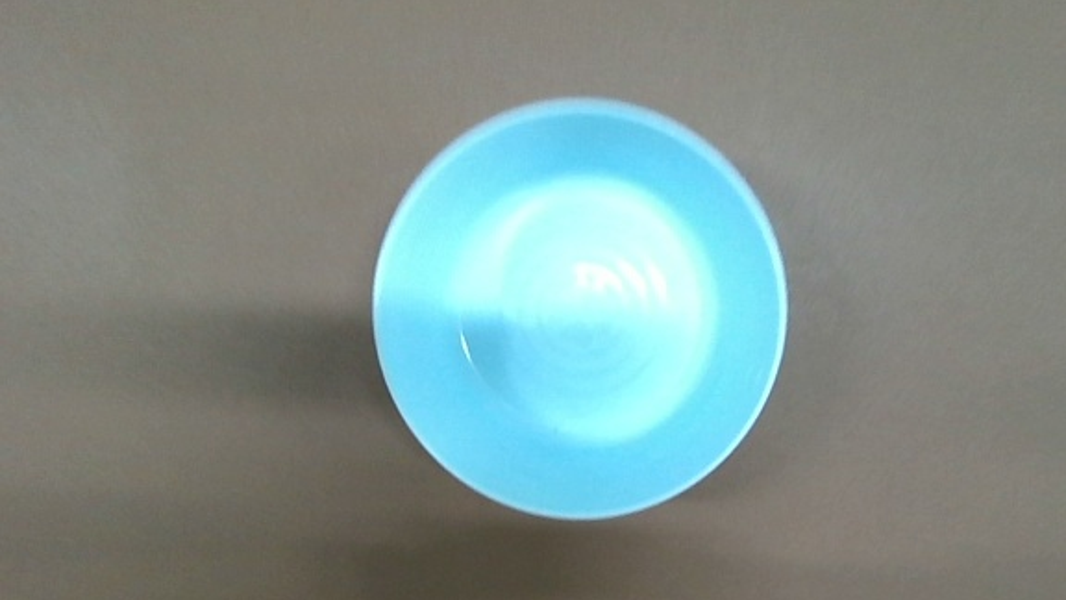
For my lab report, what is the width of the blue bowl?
approx. 0.121m

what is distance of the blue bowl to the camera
approx. 0.249m

